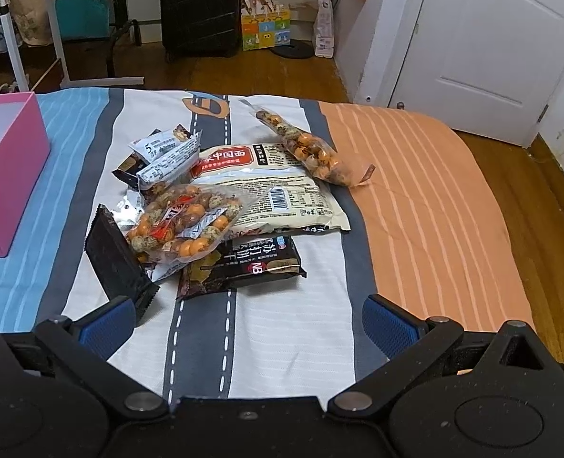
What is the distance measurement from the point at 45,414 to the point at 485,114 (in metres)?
1.704

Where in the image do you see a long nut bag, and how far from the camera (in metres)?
(309,151), 0.405 metres

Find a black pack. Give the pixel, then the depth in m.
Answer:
[116,256], 0.322 m

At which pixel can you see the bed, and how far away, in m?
[418,199], 0.461 m

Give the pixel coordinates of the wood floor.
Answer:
[561, 223]

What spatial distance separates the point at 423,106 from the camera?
1346 millimetres

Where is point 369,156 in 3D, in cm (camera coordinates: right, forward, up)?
(13.0, 50.6, 10.6)

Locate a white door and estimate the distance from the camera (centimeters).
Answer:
(504,8), 94.8 centimeters

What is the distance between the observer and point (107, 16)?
1.281 meters

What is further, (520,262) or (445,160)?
(520,262)

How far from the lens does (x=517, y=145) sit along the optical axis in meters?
1.475

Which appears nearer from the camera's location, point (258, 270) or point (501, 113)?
point (258, 270)

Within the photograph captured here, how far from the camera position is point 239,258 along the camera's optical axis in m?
0.345

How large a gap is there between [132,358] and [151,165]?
0.666 ft

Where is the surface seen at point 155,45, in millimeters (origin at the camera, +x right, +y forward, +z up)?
(-629, 1556, 938)

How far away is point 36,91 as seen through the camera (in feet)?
3.209

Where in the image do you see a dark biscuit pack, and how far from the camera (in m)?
[251,266], 0.334 m

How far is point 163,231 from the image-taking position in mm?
318

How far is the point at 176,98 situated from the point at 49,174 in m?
0.244

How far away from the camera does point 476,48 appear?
1110 mm

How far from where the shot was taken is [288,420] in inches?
2.14

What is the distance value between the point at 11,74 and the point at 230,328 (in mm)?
1807

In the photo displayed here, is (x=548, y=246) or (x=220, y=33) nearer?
(x=548, y=246)
